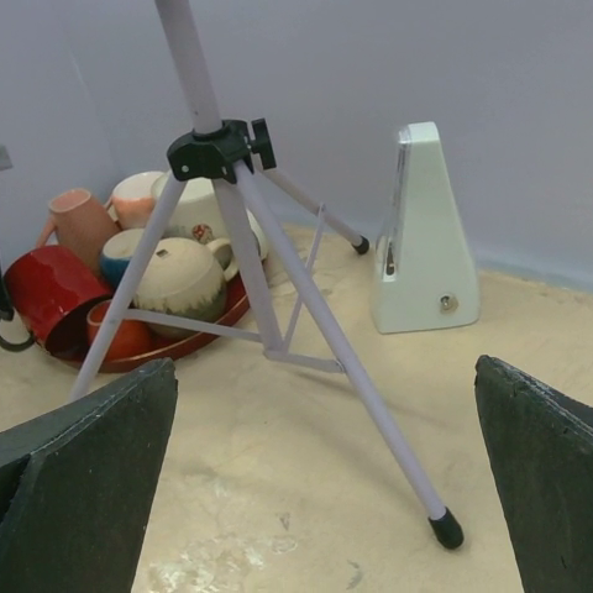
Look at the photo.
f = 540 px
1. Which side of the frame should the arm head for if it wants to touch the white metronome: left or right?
right
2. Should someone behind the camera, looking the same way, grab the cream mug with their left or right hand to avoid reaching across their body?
left
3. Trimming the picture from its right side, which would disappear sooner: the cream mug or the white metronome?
the white metronome
